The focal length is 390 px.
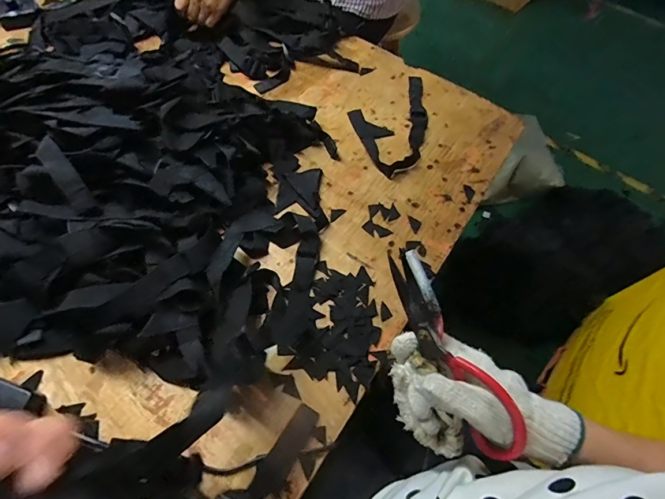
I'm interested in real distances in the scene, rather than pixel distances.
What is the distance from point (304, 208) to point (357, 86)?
294 mm

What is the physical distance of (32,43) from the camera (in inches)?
27.55

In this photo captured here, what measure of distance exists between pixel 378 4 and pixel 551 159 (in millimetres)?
981

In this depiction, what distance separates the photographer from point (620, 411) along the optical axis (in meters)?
0.745

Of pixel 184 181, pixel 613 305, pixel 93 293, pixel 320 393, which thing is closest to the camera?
pixel 93 293

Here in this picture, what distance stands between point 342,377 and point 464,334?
868 mm

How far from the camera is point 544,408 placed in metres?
0.334

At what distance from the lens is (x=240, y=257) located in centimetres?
55.3

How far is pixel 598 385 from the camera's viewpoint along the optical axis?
2.791ft

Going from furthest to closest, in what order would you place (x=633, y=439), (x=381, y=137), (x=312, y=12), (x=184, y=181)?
(x=312, y=12)
(x=381, y=137)
(x=184, y=181)
(x=633, y=439)

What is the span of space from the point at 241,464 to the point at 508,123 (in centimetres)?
67.4

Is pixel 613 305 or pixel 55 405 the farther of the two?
pixel 613 305

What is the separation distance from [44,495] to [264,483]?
29.9 centimetres

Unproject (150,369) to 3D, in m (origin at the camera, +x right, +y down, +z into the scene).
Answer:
(-0.217, 0.143, 0.477)

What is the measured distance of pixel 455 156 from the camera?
654 mm

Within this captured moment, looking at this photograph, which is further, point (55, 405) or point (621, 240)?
point (621, 240)

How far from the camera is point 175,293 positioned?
0.447 m

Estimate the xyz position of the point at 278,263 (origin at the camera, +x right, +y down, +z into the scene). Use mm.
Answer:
(-75, 20, 551)

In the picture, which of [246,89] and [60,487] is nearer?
[60,487]

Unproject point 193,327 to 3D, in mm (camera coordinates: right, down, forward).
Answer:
(-159, 89, 455)

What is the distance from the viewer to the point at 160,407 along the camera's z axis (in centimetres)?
45.8

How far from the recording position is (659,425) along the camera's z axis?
636mm

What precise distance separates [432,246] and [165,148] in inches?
15.36
